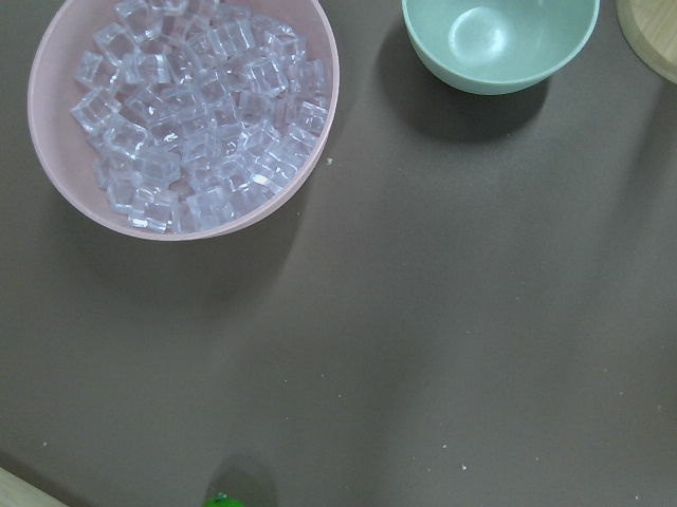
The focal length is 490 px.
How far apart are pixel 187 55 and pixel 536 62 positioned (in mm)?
257

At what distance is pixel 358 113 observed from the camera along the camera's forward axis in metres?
0.391

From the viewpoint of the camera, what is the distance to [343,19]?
0.405 metres

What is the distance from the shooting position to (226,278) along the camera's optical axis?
1.244ft

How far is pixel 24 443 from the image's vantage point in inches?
14.65

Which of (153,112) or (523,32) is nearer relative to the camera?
(153,112)

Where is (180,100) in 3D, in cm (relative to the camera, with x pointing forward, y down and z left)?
(35.6, -11.0, 11.6)

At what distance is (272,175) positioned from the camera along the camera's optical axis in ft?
1.067

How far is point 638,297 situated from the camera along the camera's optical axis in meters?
0.354

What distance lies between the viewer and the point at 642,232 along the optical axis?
360 mm

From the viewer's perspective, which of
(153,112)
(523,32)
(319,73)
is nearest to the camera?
(319,73)

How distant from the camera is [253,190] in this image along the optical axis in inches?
12.92

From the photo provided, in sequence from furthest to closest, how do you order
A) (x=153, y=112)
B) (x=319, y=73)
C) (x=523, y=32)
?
(x=523, y=32), (x=153, y=112), (x=319, y=73)

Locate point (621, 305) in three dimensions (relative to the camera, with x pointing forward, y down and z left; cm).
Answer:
(35.4, 3.9, -20.4)

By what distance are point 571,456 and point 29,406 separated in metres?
0.404

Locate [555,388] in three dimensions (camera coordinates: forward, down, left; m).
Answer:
(0.349, 0.098, -0.154)

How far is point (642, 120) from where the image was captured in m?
0.373

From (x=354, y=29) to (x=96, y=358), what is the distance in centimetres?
33.4

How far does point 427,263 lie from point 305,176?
0.119m

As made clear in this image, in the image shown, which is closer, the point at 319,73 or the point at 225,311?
the point at 319,73

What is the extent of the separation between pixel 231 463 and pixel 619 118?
39.1cm

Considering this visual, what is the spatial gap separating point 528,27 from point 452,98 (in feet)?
0.261
